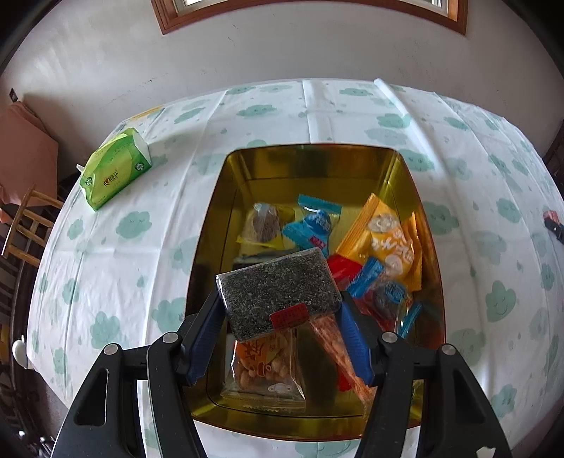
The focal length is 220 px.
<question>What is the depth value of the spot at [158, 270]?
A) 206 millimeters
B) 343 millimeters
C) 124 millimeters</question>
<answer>A</answer>
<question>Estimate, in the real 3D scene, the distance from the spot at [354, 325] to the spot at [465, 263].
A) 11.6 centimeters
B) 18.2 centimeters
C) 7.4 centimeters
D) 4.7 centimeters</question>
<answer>B</answer>
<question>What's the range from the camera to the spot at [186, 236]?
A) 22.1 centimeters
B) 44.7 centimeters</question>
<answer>A</answer>
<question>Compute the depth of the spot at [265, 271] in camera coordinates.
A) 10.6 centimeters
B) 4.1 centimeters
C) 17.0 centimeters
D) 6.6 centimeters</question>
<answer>A</answer>
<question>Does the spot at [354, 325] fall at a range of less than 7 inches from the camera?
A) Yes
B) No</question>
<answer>A</answer>
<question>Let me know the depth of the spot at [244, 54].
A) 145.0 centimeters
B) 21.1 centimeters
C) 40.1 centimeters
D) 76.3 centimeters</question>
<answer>D</answer>
